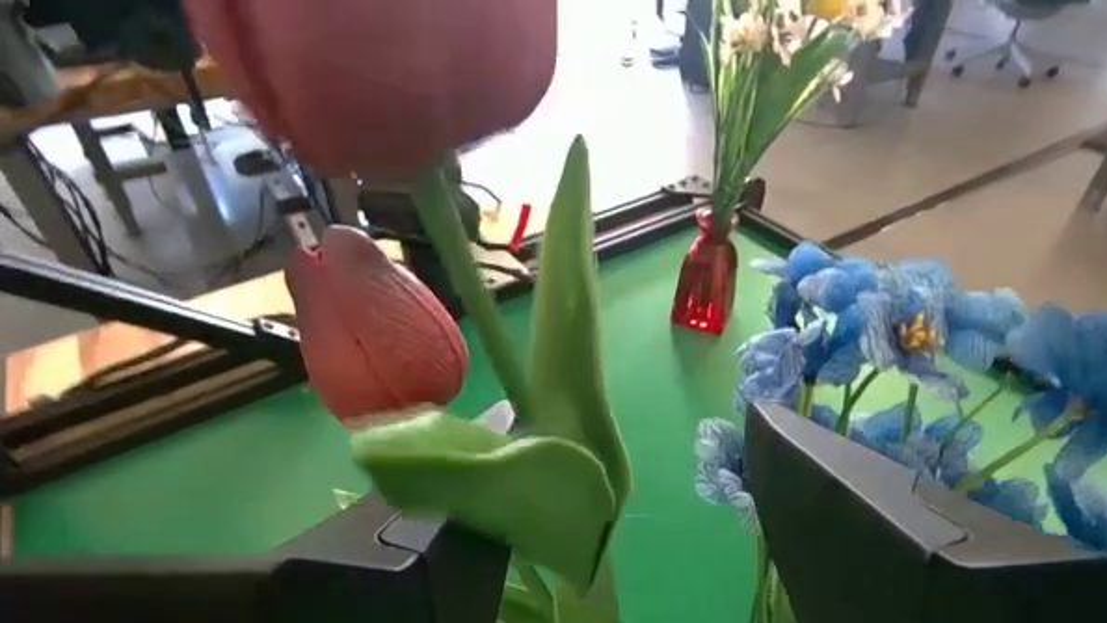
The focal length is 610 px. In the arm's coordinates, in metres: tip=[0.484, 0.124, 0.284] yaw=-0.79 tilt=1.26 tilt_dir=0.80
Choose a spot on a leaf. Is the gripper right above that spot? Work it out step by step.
Leaf: at (503, 493)
Where the gripper would land: below the image
Gap right in the image ≈ -0.020 m
Gap up in the image ≈ -0.028 m, after correcting for the viewing angle (in raw pixels, the point is above the landing spot)
Image right, in the arm's axes = (cos(yaw), sin(yaw)) = (cos(-0.79), sin(-0.79)) = (0.704, -0.710)
Image up, in the arm's axes = (-sin(yaw), cos(yaw)) = (0.710, 0.704)
Move = gap right · image right + gap up · image up = -0.020 · (0.704, -0.710) + (-0.028) · (0.710, 0.704) = (-0.034, -0.006) m
Target = tip + move = (0.484, 0.124) + (-0.034, -0.006) = (0.450, 0.118) m
Length of the move = √((-0.034)² + (-0.006)²) = 0.035 m
Lined up (within 0.02 m)? 0.035 ≥ 0.02, so no
